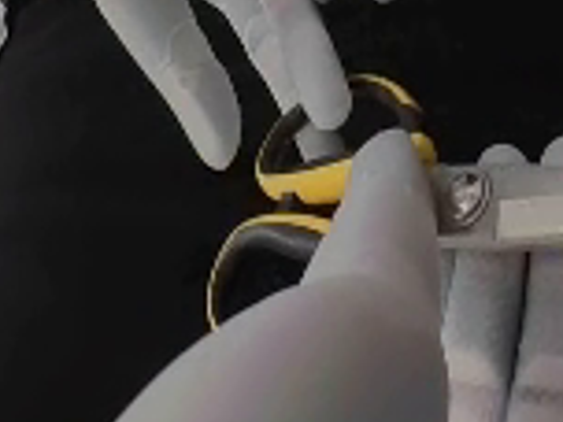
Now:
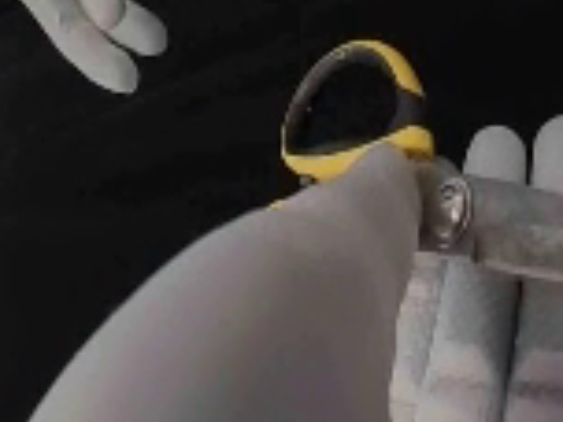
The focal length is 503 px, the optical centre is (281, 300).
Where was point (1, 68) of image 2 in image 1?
[62, 41]
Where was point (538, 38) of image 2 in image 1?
out of view
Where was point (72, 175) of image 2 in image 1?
[130, 155]
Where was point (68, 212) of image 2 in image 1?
[125, 193]
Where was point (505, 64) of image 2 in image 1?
out of view
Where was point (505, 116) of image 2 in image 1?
out of view
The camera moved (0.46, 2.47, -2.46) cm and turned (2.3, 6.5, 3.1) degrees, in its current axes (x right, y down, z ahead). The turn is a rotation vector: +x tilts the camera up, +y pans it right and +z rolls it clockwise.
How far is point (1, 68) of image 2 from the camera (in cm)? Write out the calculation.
Match in image 1: (62, 41)
Lens distortion: too large to triangulate
Depth ≈ 114.3 cm
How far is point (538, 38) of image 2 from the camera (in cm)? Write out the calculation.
Match in image 1: out of view, so can't triangulate
Depth ≈ 55.6 cm
